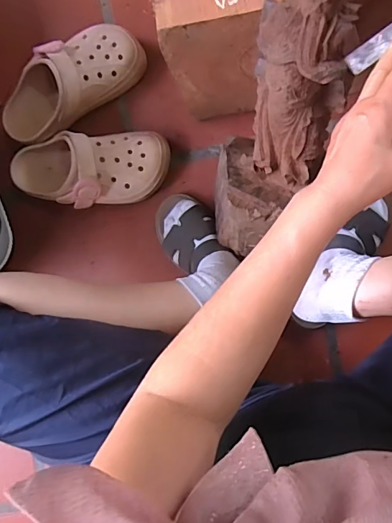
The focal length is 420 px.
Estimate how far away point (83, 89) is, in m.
0.607
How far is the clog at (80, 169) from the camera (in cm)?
65.6
